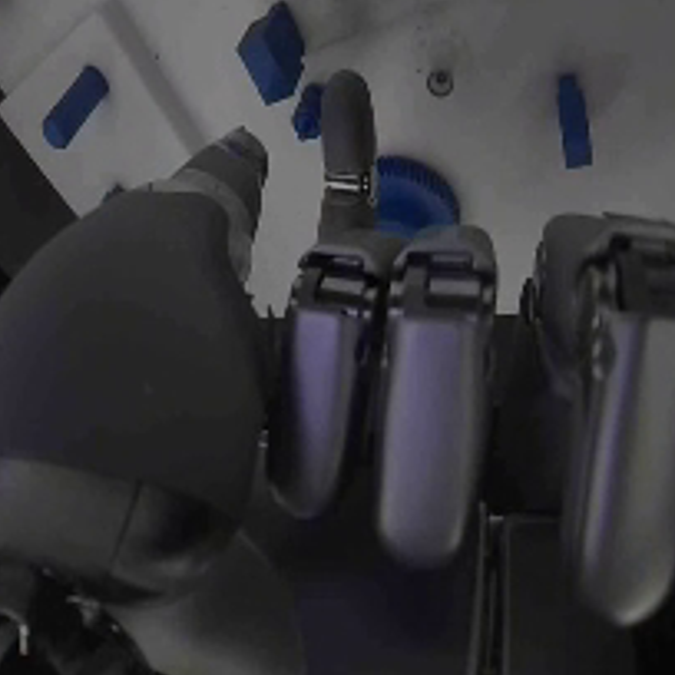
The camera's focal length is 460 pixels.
[INFO] true distance the surface at column 97, row 120 to the surface at column 537, row 173: 223 millimetres
[INFO] the surface at column 408, row 44 distance from the surface at column 554, row 163: 75 millimetres
[INFO] the surface at column 97, row 120 depth: 209 millimetres
[INFO] the surface at column 491, row 170–the surface at column 286, row 256 distance: 133 millimetres
